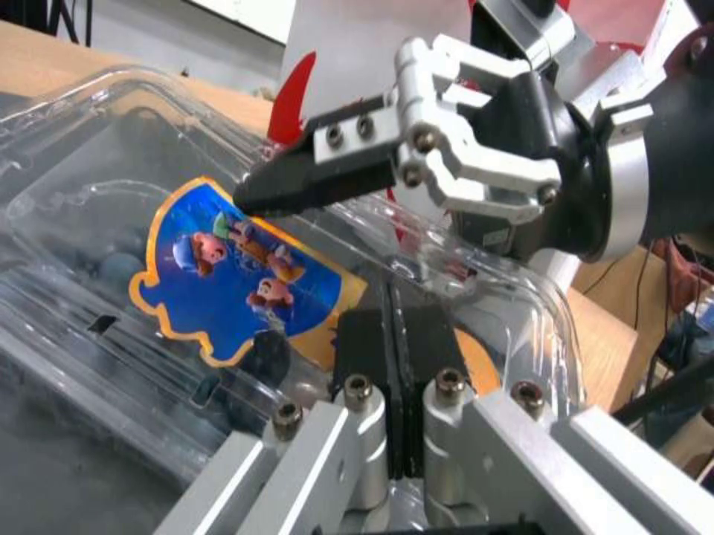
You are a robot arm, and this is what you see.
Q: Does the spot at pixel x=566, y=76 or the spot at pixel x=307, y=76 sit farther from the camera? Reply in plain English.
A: Depth comparison of the spot at pixel x=566, y=76 and the spot at pixel x=307, y=76: the farther is the spot at pixel x=307, y=76.
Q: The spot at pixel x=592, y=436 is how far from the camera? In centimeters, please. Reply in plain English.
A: The spot at pixel x=592, y=436 appears at a camera distance of 7.7cm.
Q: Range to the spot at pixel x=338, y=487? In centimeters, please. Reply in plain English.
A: Looking through the camera, the spot at pixel x=338, y=487 is about 8.3cm away.
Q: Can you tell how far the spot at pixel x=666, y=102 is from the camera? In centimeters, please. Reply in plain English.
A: Measured from the camera, the spot at pixel x=666, y=102 is 12.8cm away.
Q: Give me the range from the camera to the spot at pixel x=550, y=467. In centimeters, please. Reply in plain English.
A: The depth of the spot at pixel x=550, y=467 is 6.9cm.
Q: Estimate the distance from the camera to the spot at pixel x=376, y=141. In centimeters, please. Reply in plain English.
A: From where the picture was taken, the spot at pixel x=376, y=141 is about 11.2cm away.
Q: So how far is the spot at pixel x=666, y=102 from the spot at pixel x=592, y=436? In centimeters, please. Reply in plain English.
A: The 3D distance between the spot at pixel x=666, y=102 and the spot at pixel x=592, y=436 comes to 10.6cm.
